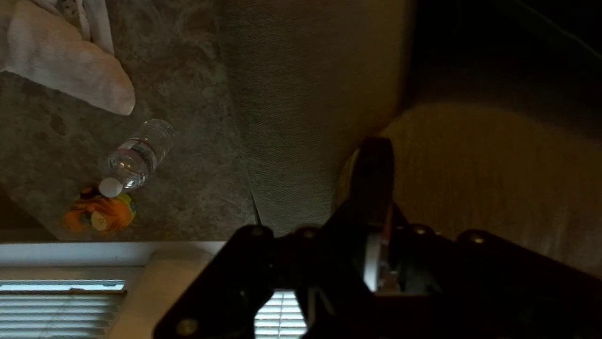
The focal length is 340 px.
Which one's nearer, the surface at x=524, y=208 or the surface at x=37, y=89? Comparing the surface at x=524, y=208 with the surface at x=37, y=89, the nearer to the camera is the surface at x=524, y=208.
Which is farther out, the surface at x=374, y=36 or the surface at x=205, y=153? Comparing the surface at x=374, y=36 with the surface at x=205, y=153, the object at greater depth is the surface at x=205, y=153.
What's the distance to the surface at x=100, y=270 from the camera position? The distance between the camera and the surface at x=100, y=270 comes out to 35.0 in.
From the camera, how far is the surface at x=167, y=259? From the lens, the surface at x=167, y=259 is about 33.4 in away.
